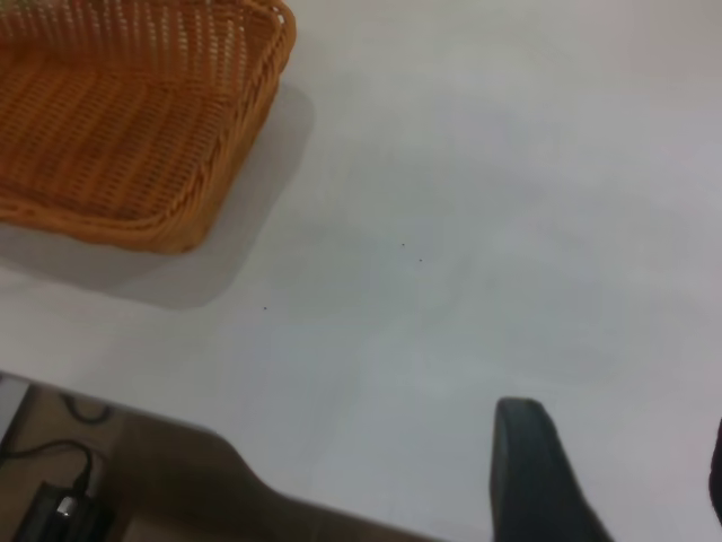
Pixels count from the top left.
1. How far off is the basket @ (x=147, y=233) from whoever took this picture in millimetres? Don't guess: give NOT_FOUND if it isn't shown.
362 mm
2. Give the depth of the surface at (x=683, y=523) relative to the camera. (in millimetres)
375 mm
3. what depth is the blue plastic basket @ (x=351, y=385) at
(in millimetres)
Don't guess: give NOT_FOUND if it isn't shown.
NOT_FOUND
4. Where in the image can you see the dark box? Don't guess: give NOT_FOUND if it isn't shown.
(x=56, y=508)
5. Compute the depth of the surface at (x=169, y=408) in camera coordinates. (in millimetres)
411 mm
